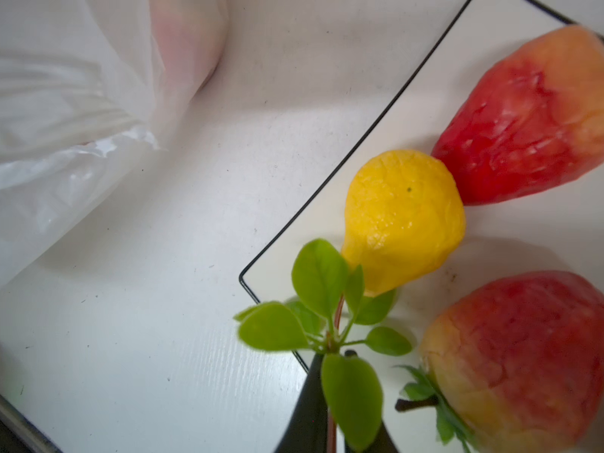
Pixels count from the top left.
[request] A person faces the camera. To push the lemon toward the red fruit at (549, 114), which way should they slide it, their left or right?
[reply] Left.
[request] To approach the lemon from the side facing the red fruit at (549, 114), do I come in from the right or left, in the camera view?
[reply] Right.
